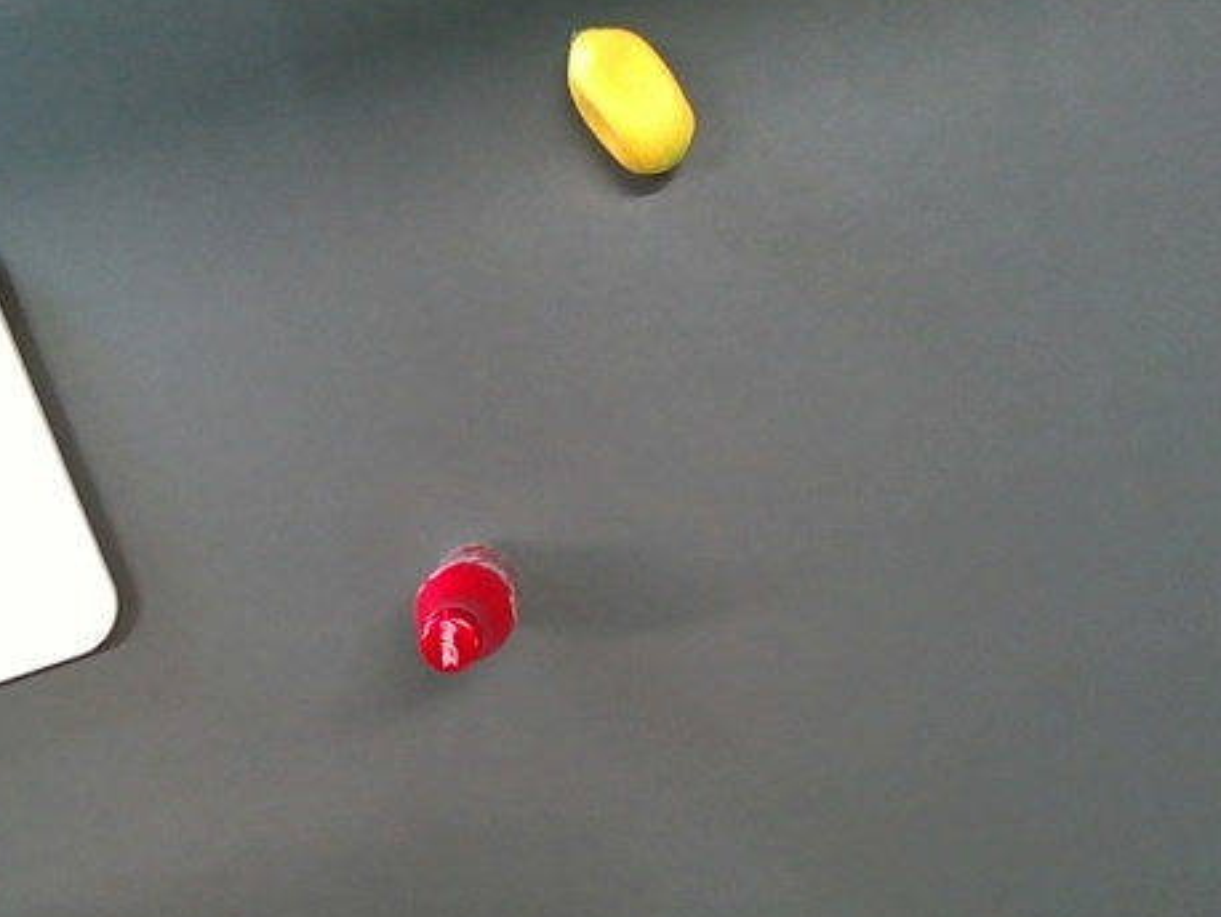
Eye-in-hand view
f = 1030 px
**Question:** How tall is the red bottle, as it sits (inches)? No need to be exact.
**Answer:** The red bottle rises 6 inches from the table.

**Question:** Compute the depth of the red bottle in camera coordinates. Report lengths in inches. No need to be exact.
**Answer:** Relative to the camera, the red bottle sits at a depth of 20 inches.

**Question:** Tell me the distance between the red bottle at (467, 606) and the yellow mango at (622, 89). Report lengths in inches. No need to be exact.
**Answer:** A string stretched from the red bottle at (467, 606) to the yellow mango at (622, 89) would measure 12 inches.

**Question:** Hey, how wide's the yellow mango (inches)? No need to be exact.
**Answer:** For the yellow mango, the width is 2 inches.

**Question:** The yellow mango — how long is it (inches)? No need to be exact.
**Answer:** A ruler laid along the yellow mango would read about 3 inches.

